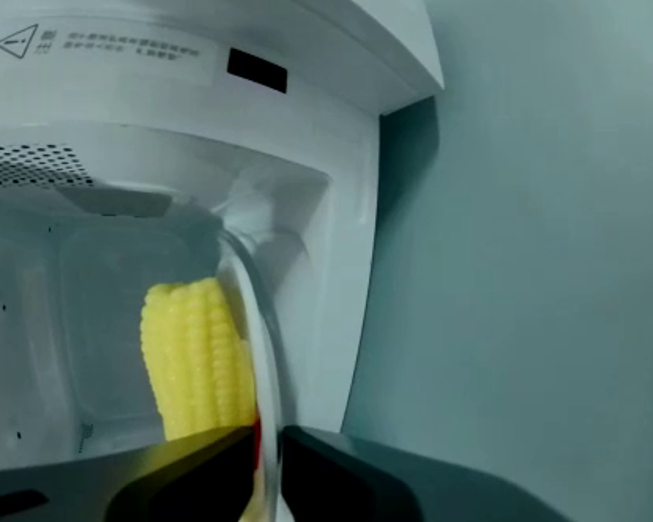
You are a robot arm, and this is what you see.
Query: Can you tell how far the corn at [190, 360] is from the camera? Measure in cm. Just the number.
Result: 7.9
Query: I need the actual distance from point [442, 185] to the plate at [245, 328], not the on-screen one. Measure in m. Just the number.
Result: 0.104
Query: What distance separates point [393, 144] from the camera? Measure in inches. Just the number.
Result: 4.7
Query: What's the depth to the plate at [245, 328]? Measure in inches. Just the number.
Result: 3.7
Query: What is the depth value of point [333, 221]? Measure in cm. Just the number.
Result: 9.5
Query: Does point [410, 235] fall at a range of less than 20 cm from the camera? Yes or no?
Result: Yes.
